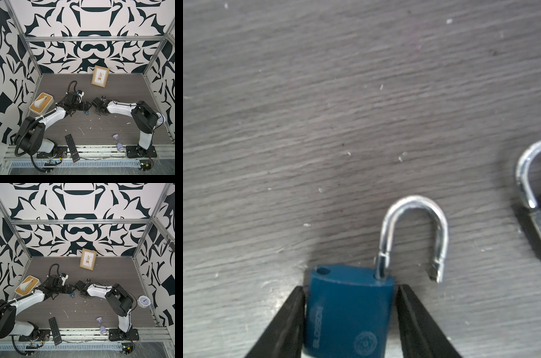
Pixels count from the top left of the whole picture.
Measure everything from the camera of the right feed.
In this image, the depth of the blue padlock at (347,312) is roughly eighty-two millimetres.
